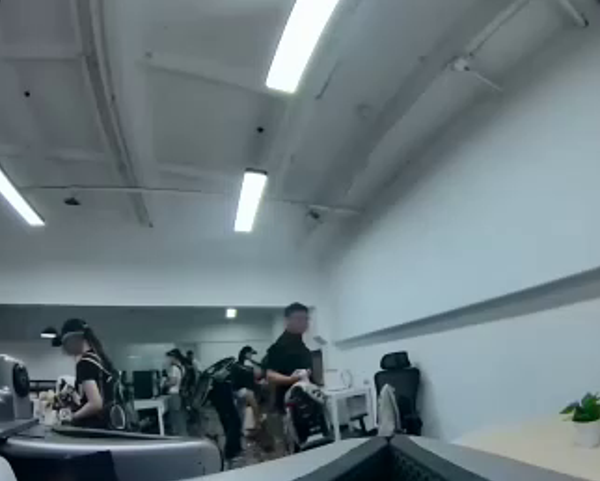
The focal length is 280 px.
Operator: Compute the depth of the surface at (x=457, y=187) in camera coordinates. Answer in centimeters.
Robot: 208.3cm, roughly.
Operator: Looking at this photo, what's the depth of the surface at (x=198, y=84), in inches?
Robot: Depth: 97.0in.
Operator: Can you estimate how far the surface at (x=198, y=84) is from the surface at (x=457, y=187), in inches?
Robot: The distance is about 93.6in.
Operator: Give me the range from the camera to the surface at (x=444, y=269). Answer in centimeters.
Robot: Maybe 210.7cm.
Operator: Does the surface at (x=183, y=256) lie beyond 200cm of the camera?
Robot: Yes.
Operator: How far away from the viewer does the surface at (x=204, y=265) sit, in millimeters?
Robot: Close to 4280mm.
